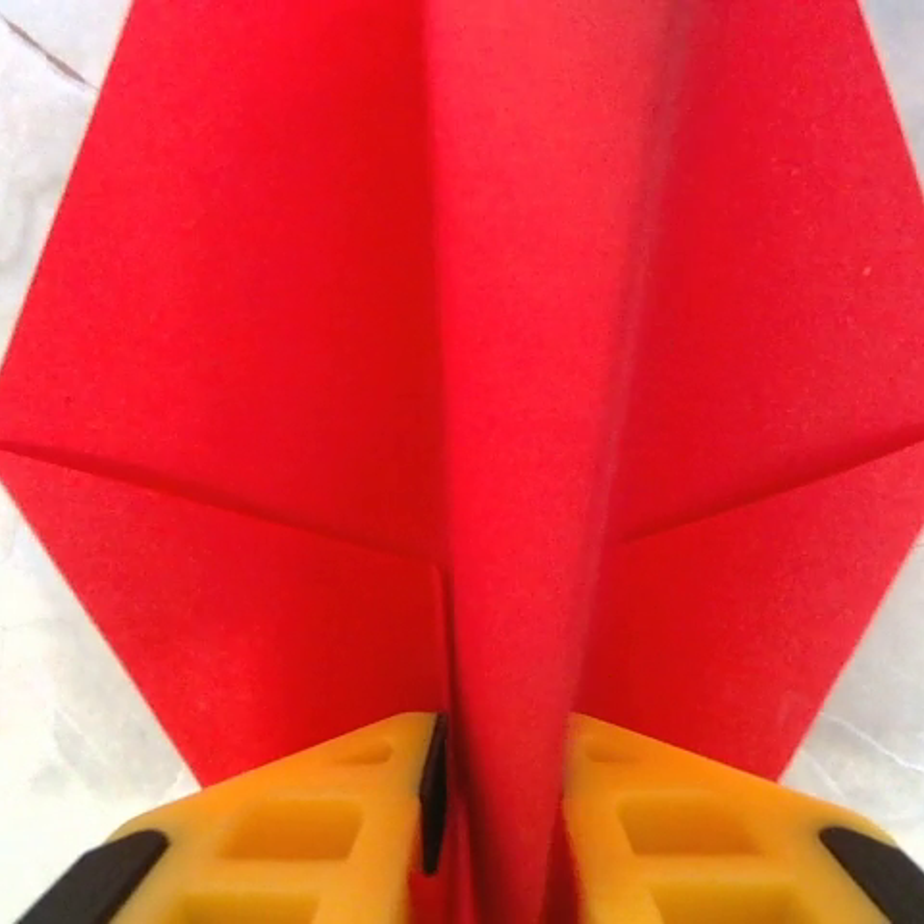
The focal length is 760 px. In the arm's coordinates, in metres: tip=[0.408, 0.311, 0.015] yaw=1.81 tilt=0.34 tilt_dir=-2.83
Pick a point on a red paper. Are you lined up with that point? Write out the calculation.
Red paper: at (491, 364)
Spot straight below the gripper: (488, 750)
Error right in the image ~ 0.001 m
Error up in the image ~ 0.047 m
Image right, in the arm's axes = (cos(yaw), sin(yaw)) = (cos(1.81), sin(1.81)) = (-0.237, 0.972)
Image up, in the arm's axes = (-sin(yaw), cos(yaw)) = (-0.972, -0.237)
Move = error right * image right + error up * image up = 0.001 * (-0.237, 0.972) + 0.047 * (-0.972, -0.237) = (-0.046, -0.010) m
Goal = tip + move = (0.408, 0.311) + (-0.046, -0.010) = (0.362, 0.301) m
Distance to move = sqrt((-0.046)**2 + (-0.010)**2) = 0.047 m
Lined up (within 0.02 m)? 0.047 >= 0.02, so no
